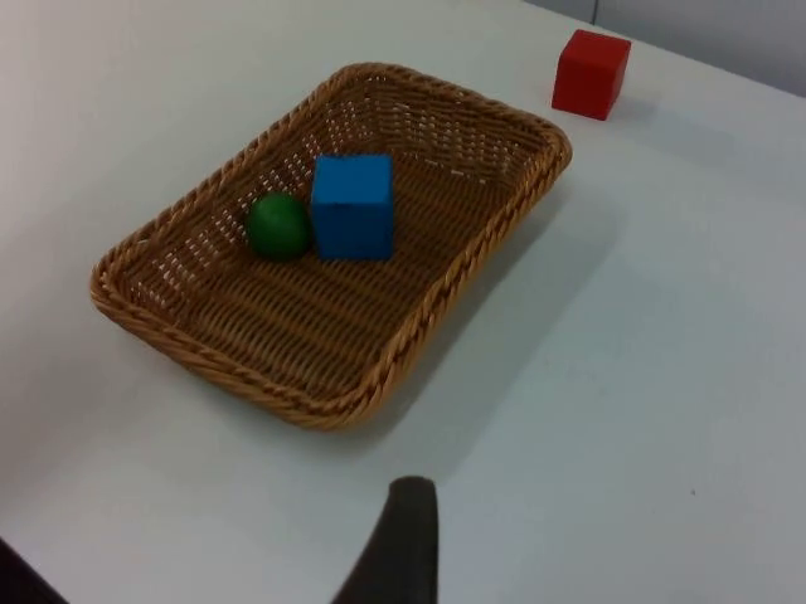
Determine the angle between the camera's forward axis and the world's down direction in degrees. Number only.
42
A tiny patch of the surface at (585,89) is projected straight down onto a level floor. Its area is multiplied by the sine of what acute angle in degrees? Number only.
1
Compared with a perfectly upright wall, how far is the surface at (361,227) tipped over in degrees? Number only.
3
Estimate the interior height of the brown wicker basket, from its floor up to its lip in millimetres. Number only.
52
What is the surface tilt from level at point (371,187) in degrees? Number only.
1
